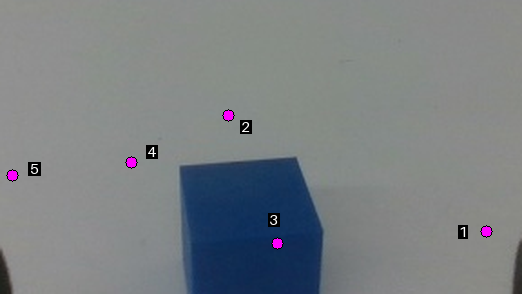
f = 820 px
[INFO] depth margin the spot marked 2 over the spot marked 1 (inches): 3.5
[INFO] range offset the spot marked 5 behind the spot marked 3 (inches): 4.8
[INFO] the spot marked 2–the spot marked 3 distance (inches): 7.3
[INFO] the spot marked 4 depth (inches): 17.5
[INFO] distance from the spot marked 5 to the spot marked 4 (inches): 2.5
